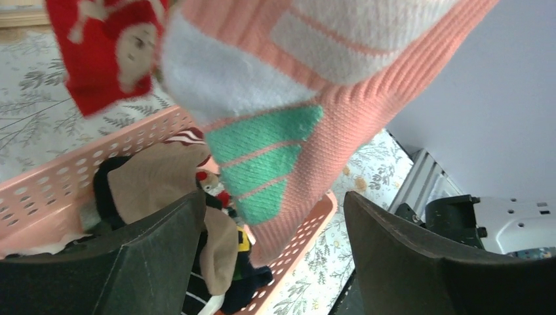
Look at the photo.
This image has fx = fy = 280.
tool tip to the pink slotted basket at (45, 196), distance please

About 224 millimeters.

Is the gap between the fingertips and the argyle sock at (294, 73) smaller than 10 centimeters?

Yes.

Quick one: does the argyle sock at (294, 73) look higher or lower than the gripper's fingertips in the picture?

Higher.

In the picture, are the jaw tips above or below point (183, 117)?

Below.

